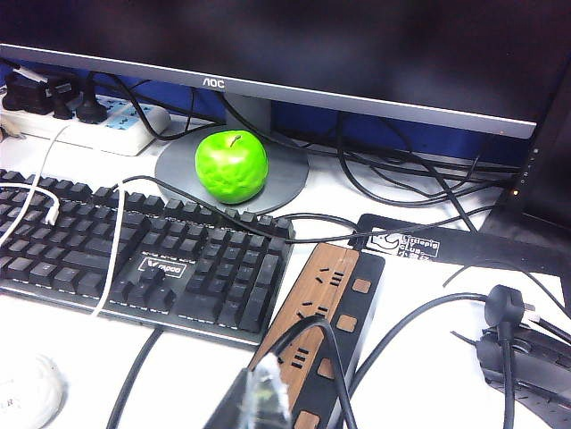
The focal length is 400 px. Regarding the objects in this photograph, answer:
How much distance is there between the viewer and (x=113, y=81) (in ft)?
1.944

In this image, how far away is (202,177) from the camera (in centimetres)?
43.6

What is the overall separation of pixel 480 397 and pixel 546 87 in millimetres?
258

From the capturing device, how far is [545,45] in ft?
1.057

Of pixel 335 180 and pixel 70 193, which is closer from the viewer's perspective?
pixel 70 193

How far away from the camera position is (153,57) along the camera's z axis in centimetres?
42.4

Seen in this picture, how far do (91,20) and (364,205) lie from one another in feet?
1.173

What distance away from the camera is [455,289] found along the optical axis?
1.281 feet

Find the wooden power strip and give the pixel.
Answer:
[312,335]

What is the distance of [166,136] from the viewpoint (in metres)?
0.597

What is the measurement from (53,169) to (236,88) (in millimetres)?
285

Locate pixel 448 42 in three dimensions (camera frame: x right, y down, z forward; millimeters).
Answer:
(131, -142, 340)

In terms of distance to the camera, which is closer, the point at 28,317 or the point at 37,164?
the point at 28,317

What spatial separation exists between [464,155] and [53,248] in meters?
0.518

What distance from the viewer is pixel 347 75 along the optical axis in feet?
1.245

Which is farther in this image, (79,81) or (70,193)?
(79,81)

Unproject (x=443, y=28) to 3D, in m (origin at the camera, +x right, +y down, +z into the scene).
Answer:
(0.126, -0.151, 0.334)

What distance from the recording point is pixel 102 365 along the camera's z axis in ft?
1.077
